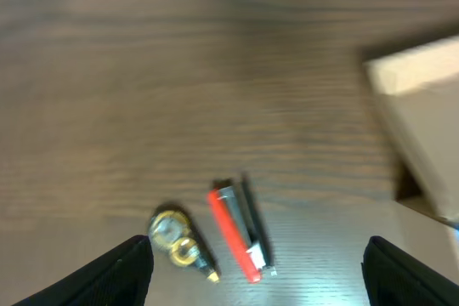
The span of the red-and-chrome stapler from edge to edge is 1.7 inches.
The camera is separated from the red-and-chrome stapler by 11.3 inches.
A ruler laid along the red-and-chrome stapler would read about 4.3 inches.
